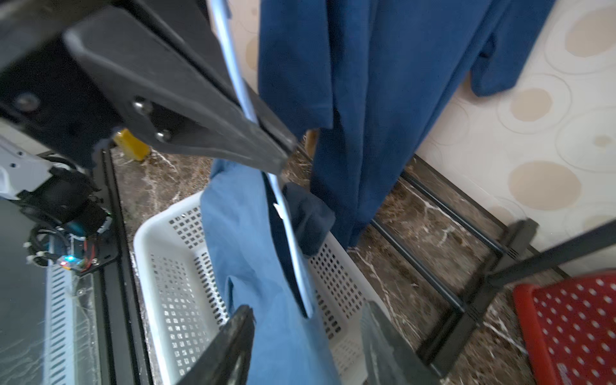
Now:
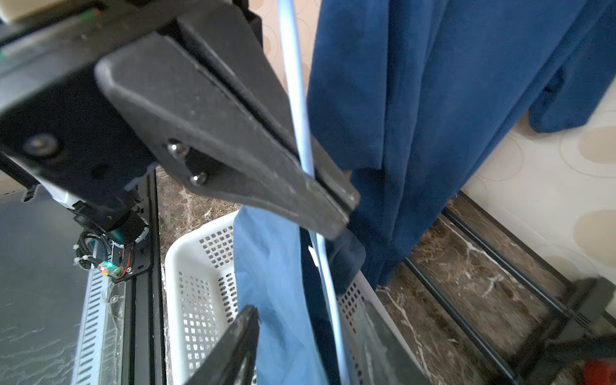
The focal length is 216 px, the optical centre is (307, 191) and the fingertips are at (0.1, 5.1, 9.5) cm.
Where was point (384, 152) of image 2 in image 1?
[336, 112]
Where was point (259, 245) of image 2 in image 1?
[229, 216]
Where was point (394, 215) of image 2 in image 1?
[357, 179]
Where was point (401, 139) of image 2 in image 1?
[354, 100]
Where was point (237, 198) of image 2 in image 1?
[199, 150]
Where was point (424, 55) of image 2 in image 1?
[368, 14]
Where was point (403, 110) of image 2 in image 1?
[353, 69]
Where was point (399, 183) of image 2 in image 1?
[358, 146]
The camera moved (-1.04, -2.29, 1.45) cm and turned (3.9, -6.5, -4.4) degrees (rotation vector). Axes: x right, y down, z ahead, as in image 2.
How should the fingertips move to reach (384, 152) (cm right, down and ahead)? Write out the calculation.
Same point in image 1: (336, 112)
Lens distortion: small, but non-square pixels can throw off triangulation
Depth by eye ≈ 22.2 cm
Right of the camera ≈ 8.0 cm
Down from the camera ≈ -3.7 cm
From the fingertips = (right, down, depth) - fingertips = (8.0, -3.7, 22.2) - (0.1, 5.1, 9.5) = (7.9, -8.8, 12.7) cm
Between the fingers? no
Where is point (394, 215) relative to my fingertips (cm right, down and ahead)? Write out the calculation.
Same point in image 1: (357, 179)
Lens distortion: small, but non-square pixels can throw off triangulation
Depth by eye ≈ 31.3 cm
Right of the camera ≈ 12.7 cm
Down from the camera ≈ 3.3 cm
From the fingertips = (right, down, depth) - fingertips = (12.7, 3.3, 31.3) - (0.1, 5.1, 9.5) = (12.6, -1.8, 21.8) cm
Between the fingers? no
